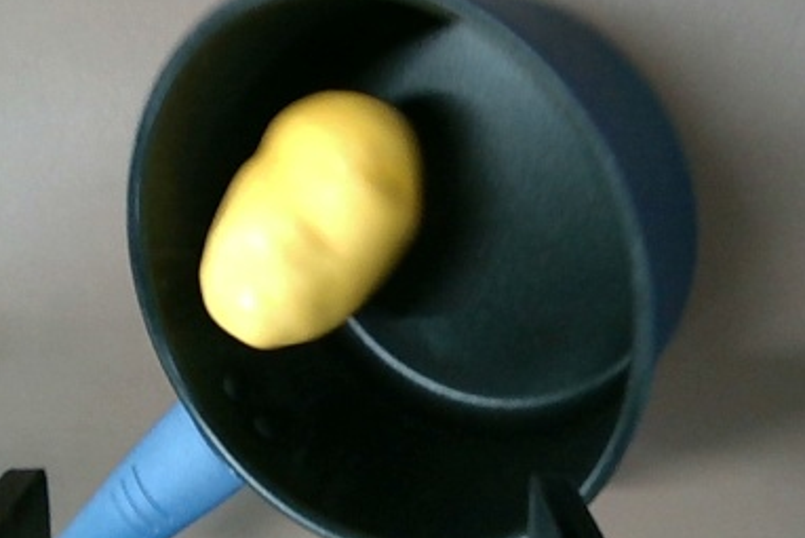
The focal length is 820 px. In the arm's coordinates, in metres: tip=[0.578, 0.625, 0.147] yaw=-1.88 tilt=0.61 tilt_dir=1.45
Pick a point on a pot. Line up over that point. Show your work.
Pot: pixel (515, 298)
Where the gripper would land: (548, 293)
Offset right in the picture ~ -0.011 m
Offset up in the picture ~ -0.004 m
Picture right, in the arm's axes = (cos(yaw), sin(yaw)) = (cos(-1.88), sin(-1.88)) = (-0.304, -0.953)
Picture up, in the arm's axes = (-sin(yaw), cos(yaw)) = (0.953, -0.304)
Move = offset right * picture right + offset up * picture up = -0.011 * (-0.304, -0.953) + (-0.004) * (0.953, -0.304) = (0.000, 0.012) m
Target = tip + move = (0.578, 0.625) + (0.000, 0.012) = (0.578, 0.637) m
Length of the move = sqrt(0.000**2 + 0.012**2) = 0.012 m
Lined up before the move (within 0.02 m)? 0.012 < 0.02, so yes
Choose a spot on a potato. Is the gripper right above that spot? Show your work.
Potato: pixel (308, 220)
Where the gripper would land: (548, 293)
Offset right in the picture ~ -0.059 m
Offset up in the picture ~ 0.030 m
Picture right, in the arm's axes = (cos(yaw), sin(yaw)) = (cos(-1.88), sin(-1.88)) = (-0.304, -0.953)
Picture up, in the arm's axes = (-sin(yaw), cos(yaw)) = (0.953, -0.304)
Move = offset right * picture right + offset up * picture up = -0.059 * (-0.304, -0.953) + 0.030 * (0.953, -0.304) = (0.047, 0.047) m
Target = tip + move = (0.578, 0.625) + (0.047, 0.047) = (0.625, 0.672) m
Length of the move = sqrt(0.047**2 + 0.047**2) = 0.066 m
Lined up (within 0.02 m)? 0.066 >= 0.02, so no
